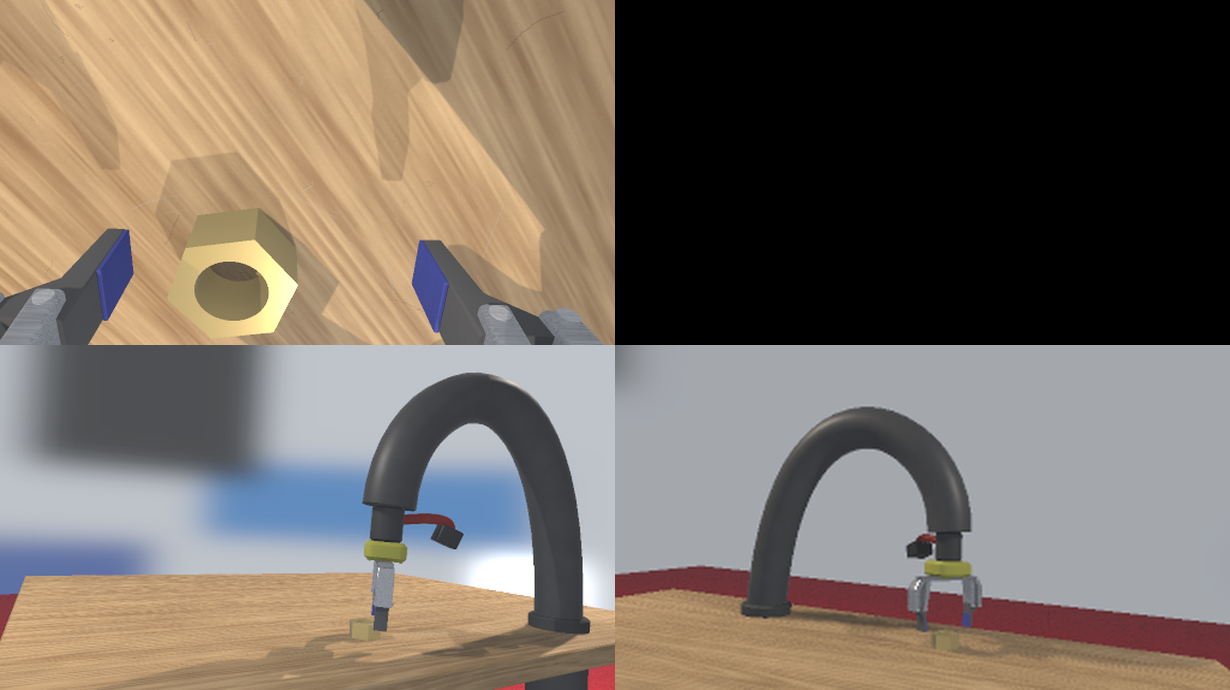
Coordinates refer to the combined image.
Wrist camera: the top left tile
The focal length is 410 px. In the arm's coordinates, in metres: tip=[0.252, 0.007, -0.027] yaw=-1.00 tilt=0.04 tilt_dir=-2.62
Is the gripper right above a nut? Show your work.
Nut: at (231, 298)
Where the gripper would land: (274, 216)
Offset right in the picture ≈ -0.014 m
Offset up in the picture ≈ -0.030 m
Picture right, in the arm's axes = (cos(yaw), sin(yaw)) = (cos(-1.00), sin(-1.00)) = (0.540, -0.841)
Picture up, in the arm's axes = (-sin(yaw), cos(yaw)) = (0.841, 0.540)
Move = offset right × picture right + offset up × picture up = -0.014 × (0.540, -0.841) + (-0.030) × (0.841, 0.540) = (-0.033, -0.004) m
Goal = tip + move = (0.252, 0.007) + (-0.033, -0.004) = (0.219, 0.003) m
Length of the move = √((-0.033)² + (-0.004)²) = 0.033 m
Lined up (within 0.02 m)? 0.033 ≥ 0.02, so no
